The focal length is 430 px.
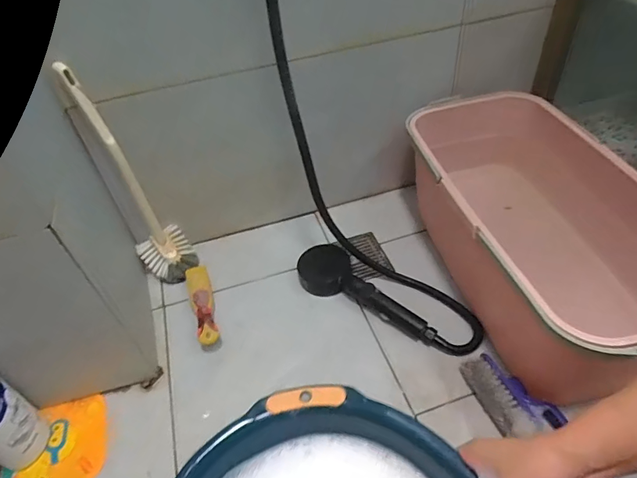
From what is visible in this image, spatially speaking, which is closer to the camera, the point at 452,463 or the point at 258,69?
the point at 452,463

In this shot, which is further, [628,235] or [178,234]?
[178,234]

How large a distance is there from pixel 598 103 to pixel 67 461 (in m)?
1.116

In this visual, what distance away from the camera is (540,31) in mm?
763

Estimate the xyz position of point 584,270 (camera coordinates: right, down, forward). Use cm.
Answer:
(39.9, 4.7, 64.8)

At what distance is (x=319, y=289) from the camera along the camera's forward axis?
711 millimetres

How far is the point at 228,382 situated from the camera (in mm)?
621

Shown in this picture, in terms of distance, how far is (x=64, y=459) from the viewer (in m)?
0.552

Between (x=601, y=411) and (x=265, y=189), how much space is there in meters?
0.603

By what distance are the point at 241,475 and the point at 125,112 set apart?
1.851 feet

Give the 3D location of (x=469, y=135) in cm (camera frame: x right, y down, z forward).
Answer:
(27.7, -19.0, 79.2)

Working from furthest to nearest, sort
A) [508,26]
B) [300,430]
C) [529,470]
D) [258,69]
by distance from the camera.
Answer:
[508,26], [258,69], [300,430], [529,470]

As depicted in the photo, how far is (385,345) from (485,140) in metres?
0.435

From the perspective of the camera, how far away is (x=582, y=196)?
2.225ft

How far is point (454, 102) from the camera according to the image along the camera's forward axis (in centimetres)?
75.3

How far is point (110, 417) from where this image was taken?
1.935 feet

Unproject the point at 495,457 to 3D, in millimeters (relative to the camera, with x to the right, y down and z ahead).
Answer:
(152, 187, 371)

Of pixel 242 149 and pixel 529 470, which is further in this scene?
pixel 242 149

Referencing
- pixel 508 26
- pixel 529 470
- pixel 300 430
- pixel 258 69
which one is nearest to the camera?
pixel 529 470

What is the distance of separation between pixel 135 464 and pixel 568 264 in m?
0.668

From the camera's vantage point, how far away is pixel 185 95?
0.685 meters

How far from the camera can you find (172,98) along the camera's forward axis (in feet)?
2.256

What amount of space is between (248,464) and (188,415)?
161 millimetres
